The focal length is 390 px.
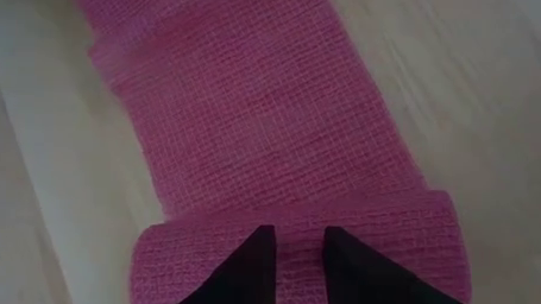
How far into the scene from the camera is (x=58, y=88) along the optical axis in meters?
0.19

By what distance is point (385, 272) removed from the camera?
75mm

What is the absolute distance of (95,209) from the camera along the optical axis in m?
0.17

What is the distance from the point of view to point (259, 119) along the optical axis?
0.16m

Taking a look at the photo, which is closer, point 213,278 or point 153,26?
point 213,278

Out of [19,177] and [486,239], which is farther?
[19,177]

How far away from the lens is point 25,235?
0.583 feet

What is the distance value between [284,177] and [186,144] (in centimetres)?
4.6

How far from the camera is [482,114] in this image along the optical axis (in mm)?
142

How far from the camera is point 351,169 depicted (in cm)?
14.2

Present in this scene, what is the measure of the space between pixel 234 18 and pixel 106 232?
10.9 cm

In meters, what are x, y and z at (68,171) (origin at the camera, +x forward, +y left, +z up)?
(0.178, 0.095, -0.009)

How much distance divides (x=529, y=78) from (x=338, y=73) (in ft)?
0.22

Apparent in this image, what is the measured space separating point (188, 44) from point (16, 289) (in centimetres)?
13.9

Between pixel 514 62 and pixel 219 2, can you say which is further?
pixel 219 2

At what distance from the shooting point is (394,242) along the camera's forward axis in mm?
115

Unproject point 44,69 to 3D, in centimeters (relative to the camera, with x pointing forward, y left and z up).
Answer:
(19.2, 11.3, 4.1)

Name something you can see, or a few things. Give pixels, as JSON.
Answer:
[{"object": "roll", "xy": [406, 259]}]
